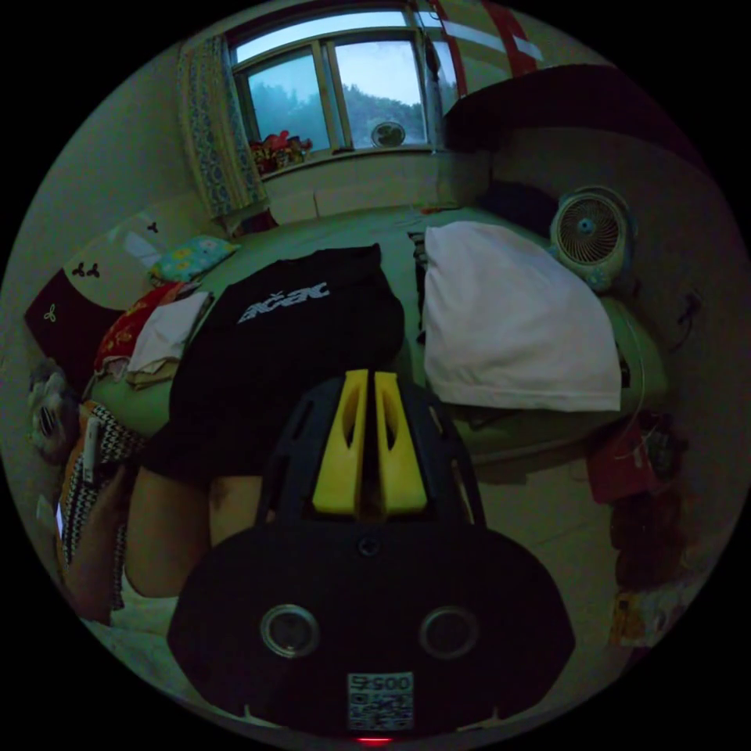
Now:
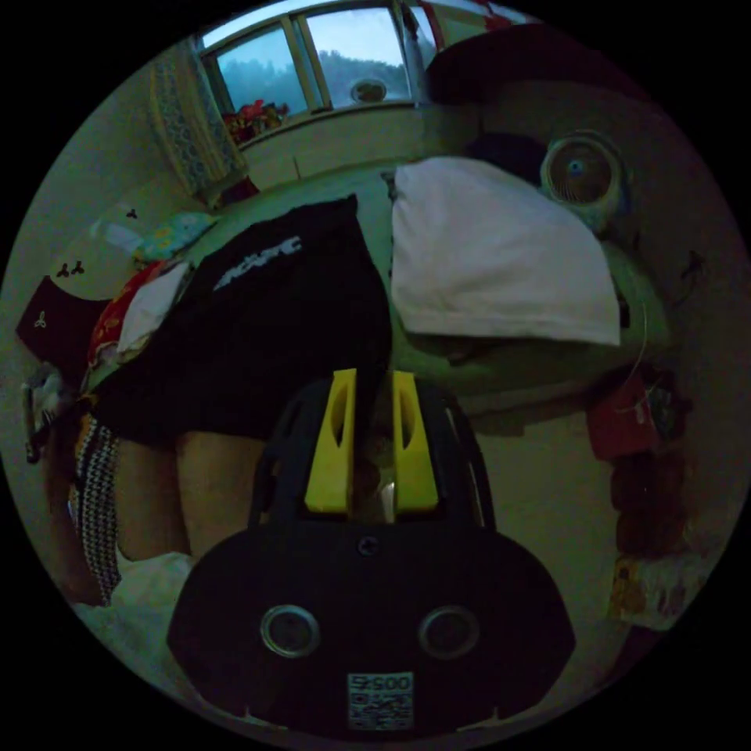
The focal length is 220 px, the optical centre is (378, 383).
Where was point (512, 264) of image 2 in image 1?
[533, 342]
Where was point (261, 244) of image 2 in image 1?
[287, 284]
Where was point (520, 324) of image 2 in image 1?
[537, 398]
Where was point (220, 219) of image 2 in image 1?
[238, 248]
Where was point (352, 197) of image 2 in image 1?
[375, 247]
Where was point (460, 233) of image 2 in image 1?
[488, 309]
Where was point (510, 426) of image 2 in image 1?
[514, 475]
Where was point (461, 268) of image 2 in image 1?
[488, 345]
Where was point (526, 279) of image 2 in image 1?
[544, 357]
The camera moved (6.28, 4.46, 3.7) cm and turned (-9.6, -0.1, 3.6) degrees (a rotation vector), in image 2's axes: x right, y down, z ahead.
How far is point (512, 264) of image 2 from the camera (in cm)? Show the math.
Same point in image 1: (533, 342)
Lens distortion: too large to triangulate
Depth by eye ≈ 28.9 cm
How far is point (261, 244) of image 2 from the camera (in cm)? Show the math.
Same point in image 1: (287, 284)
Lens distortion: too large to triangulate
Depth by eye ≈ 74.5 cm
